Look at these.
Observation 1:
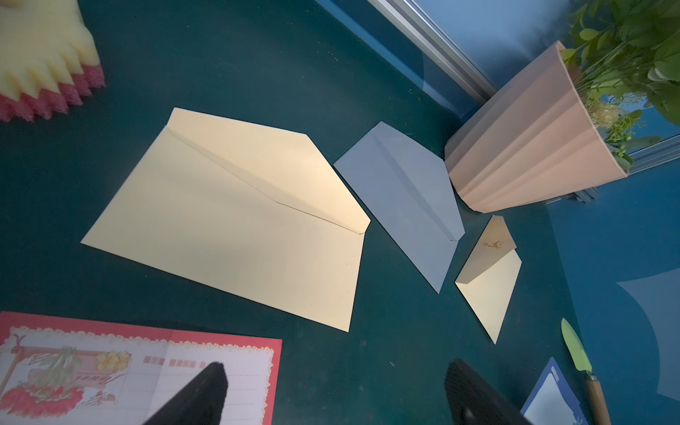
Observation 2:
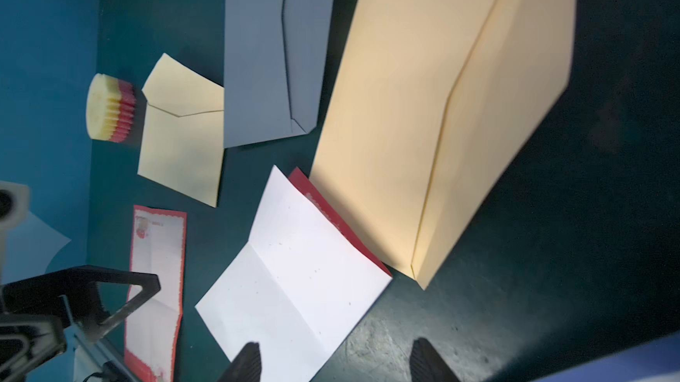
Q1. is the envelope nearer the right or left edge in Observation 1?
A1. right

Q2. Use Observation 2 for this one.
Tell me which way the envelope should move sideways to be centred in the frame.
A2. left

